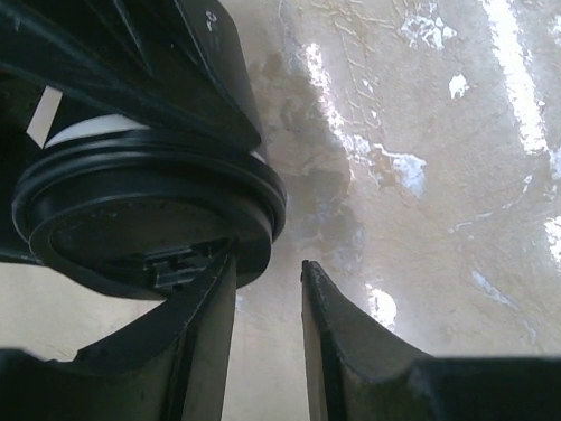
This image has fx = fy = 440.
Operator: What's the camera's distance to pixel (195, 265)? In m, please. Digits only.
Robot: 0.166
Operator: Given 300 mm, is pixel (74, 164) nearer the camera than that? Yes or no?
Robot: yes
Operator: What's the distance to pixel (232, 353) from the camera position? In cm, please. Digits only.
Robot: 26.0
